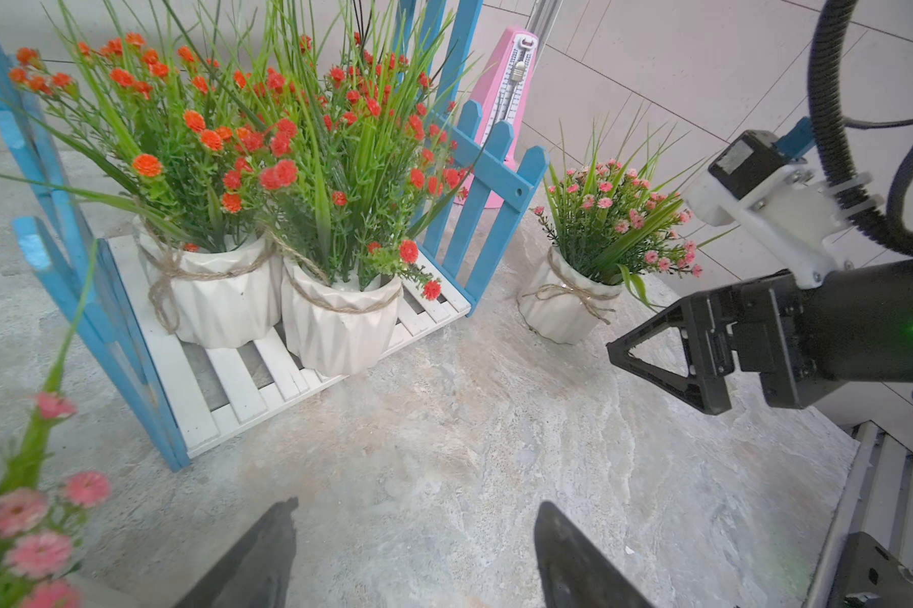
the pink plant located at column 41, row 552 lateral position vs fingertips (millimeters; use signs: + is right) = -84
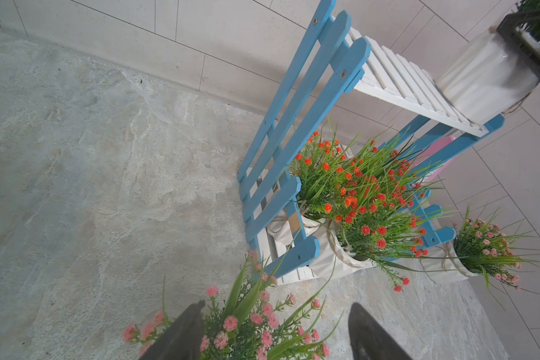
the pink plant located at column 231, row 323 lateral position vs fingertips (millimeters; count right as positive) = -36
